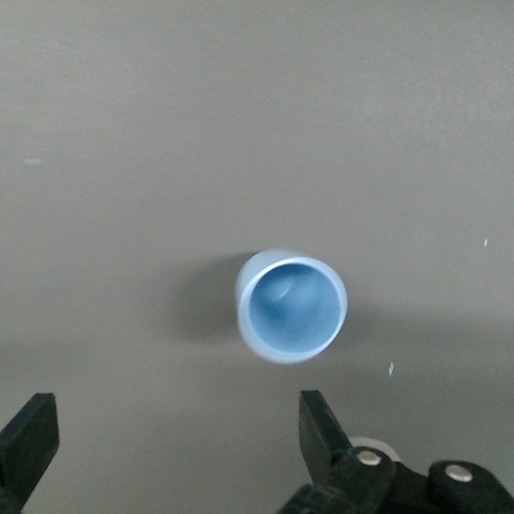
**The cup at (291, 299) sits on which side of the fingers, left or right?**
right

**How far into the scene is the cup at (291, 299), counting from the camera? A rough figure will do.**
~0.41 m

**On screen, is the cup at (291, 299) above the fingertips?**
yes

